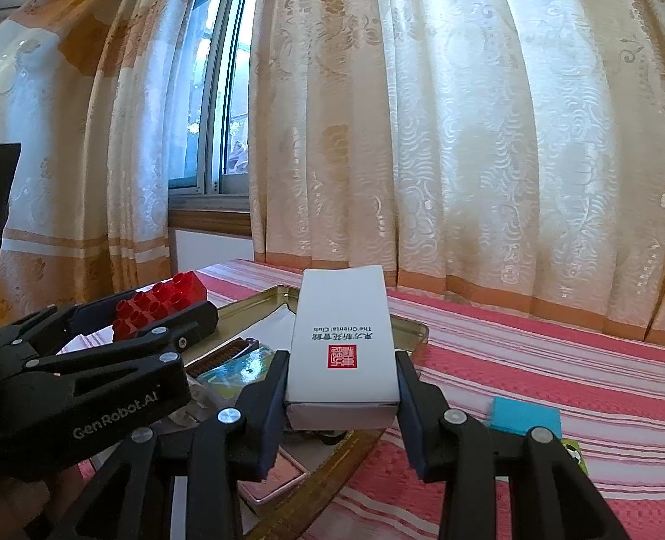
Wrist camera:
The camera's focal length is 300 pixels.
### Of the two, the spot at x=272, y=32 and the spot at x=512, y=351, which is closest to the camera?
the spot at x=512, y=351

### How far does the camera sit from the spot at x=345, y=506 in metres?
It's 0.144 metres away.

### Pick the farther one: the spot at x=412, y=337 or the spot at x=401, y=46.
Looks like the spot at x=401, y=46.

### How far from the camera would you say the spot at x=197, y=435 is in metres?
Roughly 0.065 metres from the viewpoint.

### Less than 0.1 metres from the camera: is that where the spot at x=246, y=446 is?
yes

